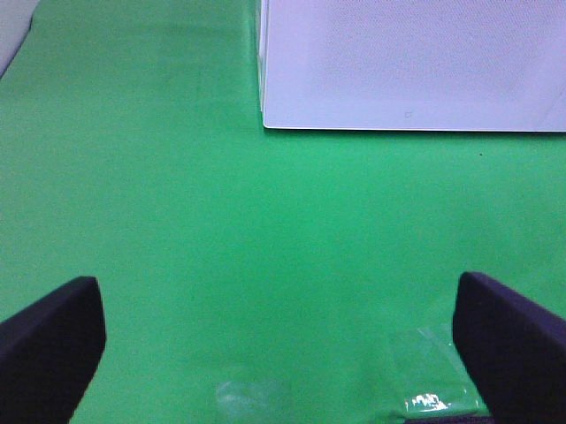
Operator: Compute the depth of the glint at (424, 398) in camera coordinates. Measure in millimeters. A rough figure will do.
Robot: 358
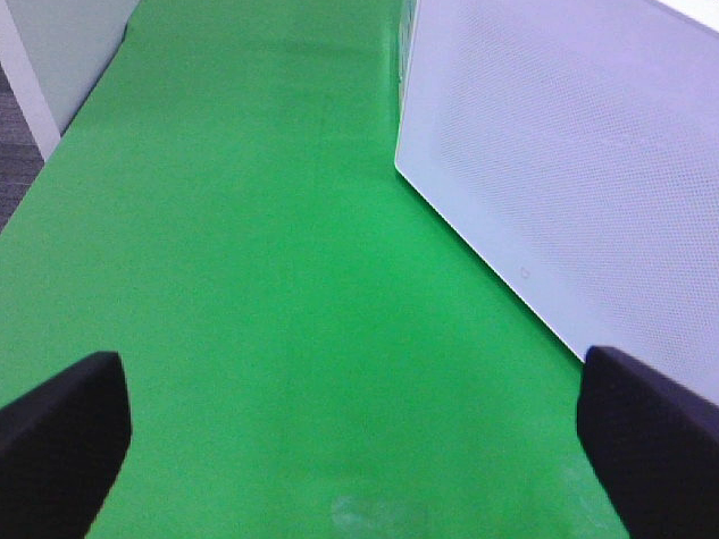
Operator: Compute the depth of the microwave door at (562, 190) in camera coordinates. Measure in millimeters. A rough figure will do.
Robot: 364
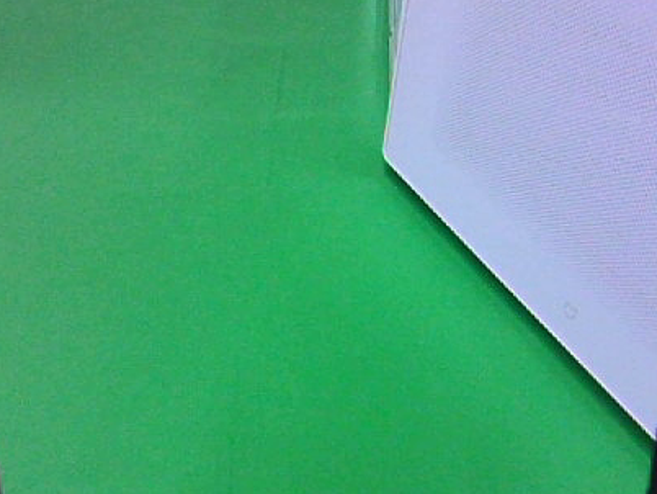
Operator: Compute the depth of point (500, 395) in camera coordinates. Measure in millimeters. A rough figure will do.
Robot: 436
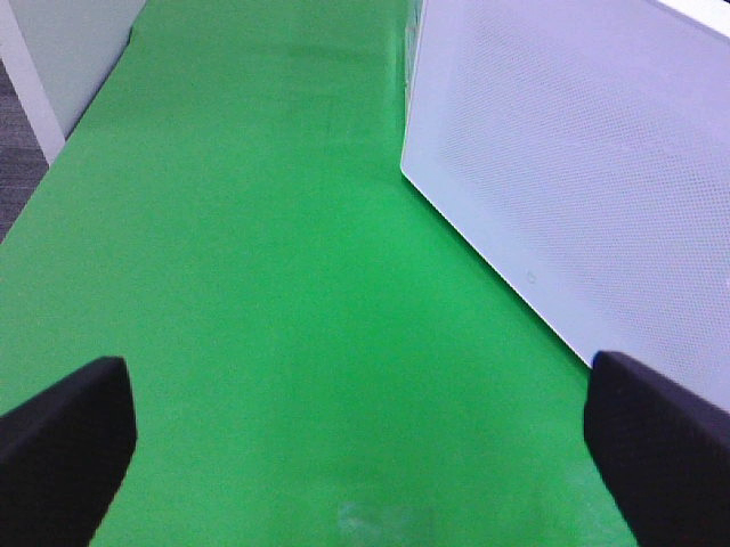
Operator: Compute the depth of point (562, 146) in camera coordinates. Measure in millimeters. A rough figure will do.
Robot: 354
